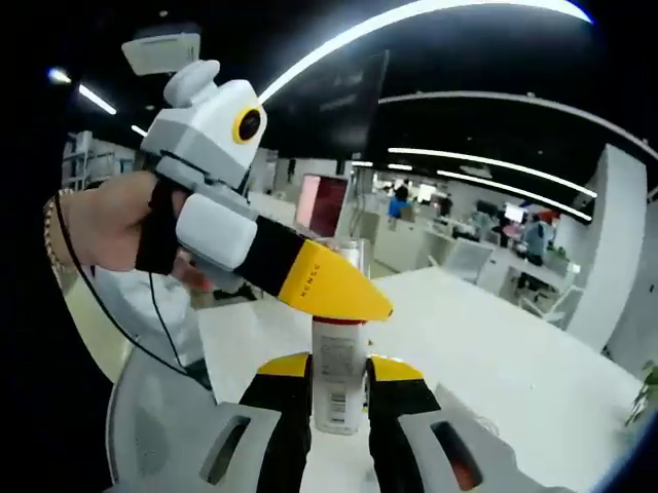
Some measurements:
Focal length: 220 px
From point (451, 242) to the white bottle seen at (337, 374) it is 254.4 cm.
Comparing point (451, 242) with point (337, 310), the nearer to the camera is point (337, 310).
The distance from point (211, 172) to point (239, 347) is 41.6 cm.
From where the picture was taken, the white bottle seen at (337, 374) is about 9.5 cm away.
